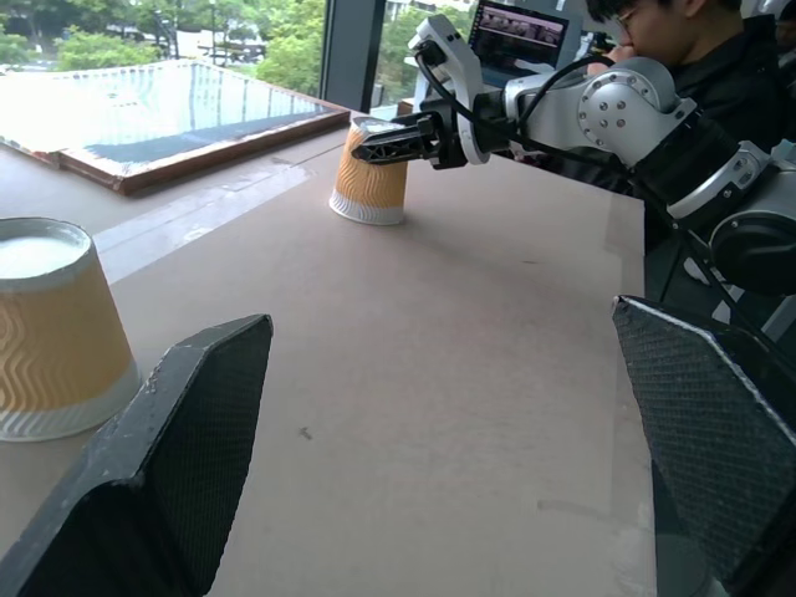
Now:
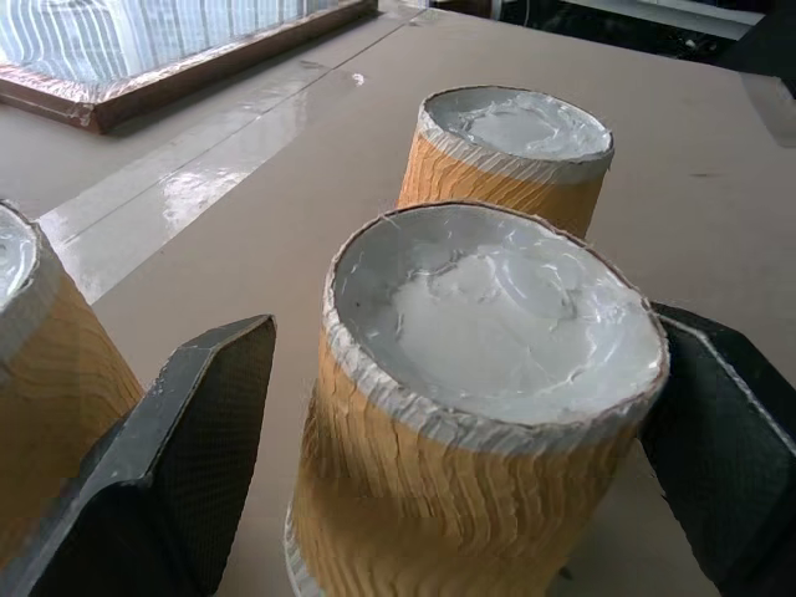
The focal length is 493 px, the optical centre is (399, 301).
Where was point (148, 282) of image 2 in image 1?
[134, 282]
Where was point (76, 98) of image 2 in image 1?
[113, 172]
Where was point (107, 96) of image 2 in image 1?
[133, 172]
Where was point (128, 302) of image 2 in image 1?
[121, 291]
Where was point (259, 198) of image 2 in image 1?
[214, 244]
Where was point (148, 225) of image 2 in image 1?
[142, 253]
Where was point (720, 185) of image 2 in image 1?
[533, 267]
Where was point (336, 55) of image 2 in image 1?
[302, 155]
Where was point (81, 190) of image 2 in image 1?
[106, 229]
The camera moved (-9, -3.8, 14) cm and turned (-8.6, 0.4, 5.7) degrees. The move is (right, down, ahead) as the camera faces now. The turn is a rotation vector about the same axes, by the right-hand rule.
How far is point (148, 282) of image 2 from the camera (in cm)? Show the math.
Match in image 1: (134, 282)
Lens distortion: small
With the camera's turn undone = (134, 282) rotated by (8.6, -0.4, -5.7) degrees = (122, 234)
Parallax in y = 234 − 282 = -48 px
Pixels from centre = 234 − 301 = -67 px
Depth = (focal length × move down − pixels from centre × move ahead) / parallax = (493 × (-3.8) − (-67) × 14) / (-48) = (-1873.4 − (-938)) / (-48) = -935.4 / (-48) = 19.5 cm
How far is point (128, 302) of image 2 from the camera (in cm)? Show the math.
Match in image 1: (121, 291)
Lens distortion: small
With the camera's turn undone = (121, 291) rotated by (8.6, -0.4, -5.7) degrees = (110, 245)
Parallax in y = 245 − 302 = -57 px
Pixels from centre = 245 − 301 = -56 px
Depth = (focal length × move down − pixels from centre × move ahead) / parallax = (493 × (-3.8) − (-56) × 14) / (-57) = (-1873.4 − (-784)) / (-57) = -1089.4 / (-57) = 19.1 cm
